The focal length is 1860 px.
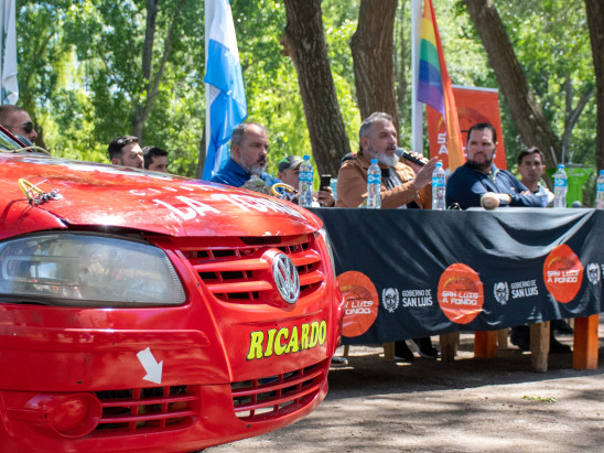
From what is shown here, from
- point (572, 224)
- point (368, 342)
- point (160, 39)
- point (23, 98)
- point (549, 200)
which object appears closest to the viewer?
point (368, 342)

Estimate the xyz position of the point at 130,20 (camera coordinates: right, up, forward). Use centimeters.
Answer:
(-659, 792, 7140)

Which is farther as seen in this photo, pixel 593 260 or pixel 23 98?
pixel 23 98

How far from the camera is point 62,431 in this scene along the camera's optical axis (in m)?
5.13

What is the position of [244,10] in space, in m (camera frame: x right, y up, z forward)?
(-2.20, 8.22, 70.72)

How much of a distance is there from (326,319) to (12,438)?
1929mm

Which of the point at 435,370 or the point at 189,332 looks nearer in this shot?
the point at 189,332

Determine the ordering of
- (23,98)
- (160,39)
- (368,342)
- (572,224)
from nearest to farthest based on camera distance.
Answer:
(368,342) → (572,224) → (23,98) → (160,39)

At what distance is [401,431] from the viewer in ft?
32.4

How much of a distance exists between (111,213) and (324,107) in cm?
1639

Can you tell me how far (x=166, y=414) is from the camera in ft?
17.9

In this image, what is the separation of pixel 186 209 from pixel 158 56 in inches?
2748

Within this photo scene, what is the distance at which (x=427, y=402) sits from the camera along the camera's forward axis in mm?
11499

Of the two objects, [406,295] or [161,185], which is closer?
[161,185]

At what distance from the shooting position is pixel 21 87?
62.9 meters

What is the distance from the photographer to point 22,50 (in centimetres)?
6336

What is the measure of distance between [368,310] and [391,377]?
6.36 feet

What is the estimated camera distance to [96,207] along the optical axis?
17.7ft

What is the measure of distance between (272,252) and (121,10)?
6449cm

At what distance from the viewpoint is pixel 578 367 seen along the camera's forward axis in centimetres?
1435

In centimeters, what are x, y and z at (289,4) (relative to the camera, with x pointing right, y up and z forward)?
(-15, 259, 2172)

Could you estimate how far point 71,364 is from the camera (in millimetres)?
5023

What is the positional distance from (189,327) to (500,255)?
25.1ft
